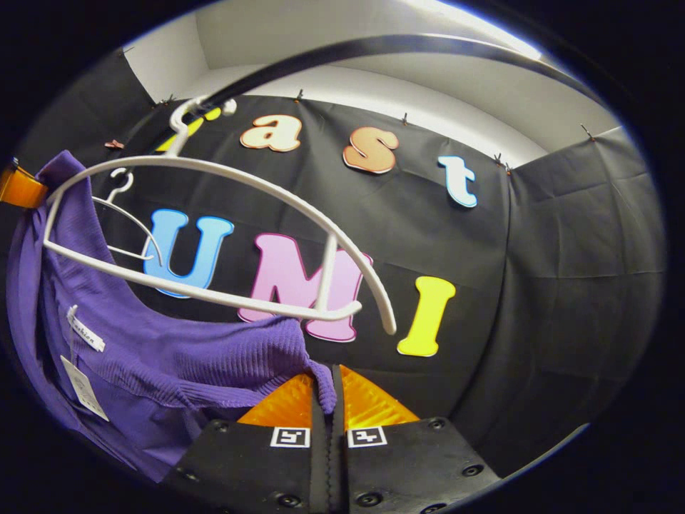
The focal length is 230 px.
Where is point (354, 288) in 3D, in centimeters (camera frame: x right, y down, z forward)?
(3.7, 10.2, 65.5)

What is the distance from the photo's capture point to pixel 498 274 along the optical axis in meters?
0.802

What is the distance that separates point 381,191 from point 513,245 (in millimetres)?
675

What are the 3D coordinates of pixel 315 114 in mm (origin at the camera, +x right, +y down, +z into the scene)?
(-99, -680, 784)

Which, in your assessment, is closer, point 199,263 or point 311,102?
point 199,263

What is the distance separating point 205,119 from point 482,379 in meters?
1.676

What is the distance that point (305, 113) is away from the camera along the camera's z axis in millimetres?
777

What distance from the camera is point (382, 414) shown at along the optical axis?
0.249 feet

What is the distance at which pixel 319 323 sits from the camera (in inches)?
23.67

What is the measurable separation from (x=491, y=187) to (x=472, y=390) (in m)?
1.036

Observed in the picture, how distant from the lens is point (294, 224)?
676mm

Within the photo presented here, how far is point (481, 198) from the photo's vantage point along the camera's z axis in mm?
864

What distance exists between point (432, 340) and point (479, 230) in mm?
529

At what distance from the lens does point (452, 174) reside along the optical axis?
2.780 feet

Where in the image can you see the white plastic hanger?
[267,193]

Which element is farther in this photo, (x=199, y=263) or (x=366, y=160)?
(x=366, y=160)

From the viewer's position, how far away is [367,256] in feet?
2.290

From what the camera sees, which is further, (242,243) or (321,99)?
(321,99)
